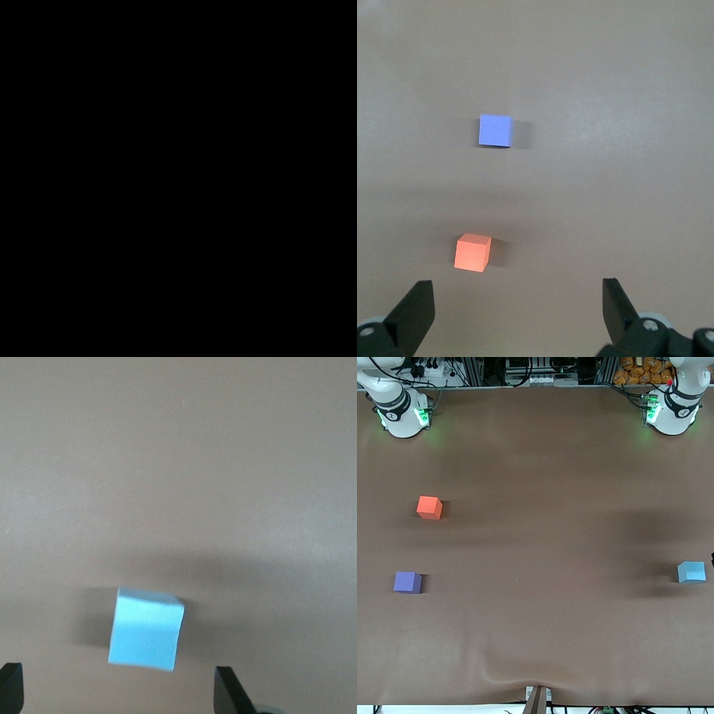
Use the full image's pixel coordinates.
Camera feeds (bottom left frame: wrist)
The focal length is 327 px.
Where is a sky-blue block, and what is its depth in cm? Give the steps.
Location: (146, 628)
Endpoints: (113, 625), (179, 634)
Span in pixels = √((179 − 113)² + (634 − 625)²) = 67 px
Physical span ≈ 5.8 cm
Depth = focal length × physical span ÷ span in pixels = 327 × 5.8 ÷ 67 = 28.3 cm
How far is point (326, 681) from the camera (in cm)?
35.3
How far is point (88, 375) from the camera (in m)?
0.32
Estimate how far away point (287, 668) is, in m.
0.35
